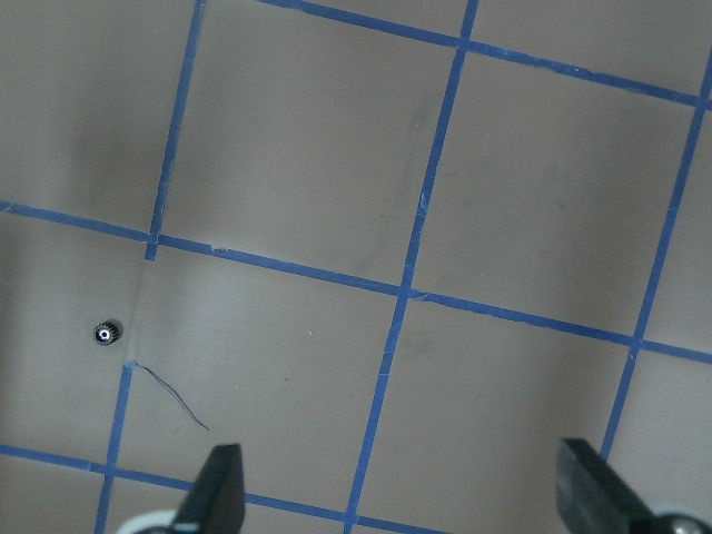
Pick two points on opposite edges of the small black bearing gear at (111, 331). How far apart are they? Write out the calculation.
Physical span ≈ 2.5 cm
Opposite edges: (95, 337), (121, 328)
Span in the image = sqrt((121 - 95)^2 + (337 - 328)^2) = 28 px
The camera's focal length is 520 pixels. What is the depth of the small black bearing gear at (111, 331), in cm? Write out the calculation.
Distance = focal length * physical span / span in the image = 520 * 2.5 / 28 = 46.4 cm
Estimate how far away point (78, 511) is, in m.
0.522
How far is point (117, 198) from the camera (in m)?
0.490
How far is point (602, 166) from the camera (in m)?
0.496
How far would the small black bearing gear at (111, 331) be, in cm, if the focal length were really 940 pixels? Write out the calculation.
Distance = focal length * physical span / span in the image = 940 * 2.5 / 28 = 83.9 cm
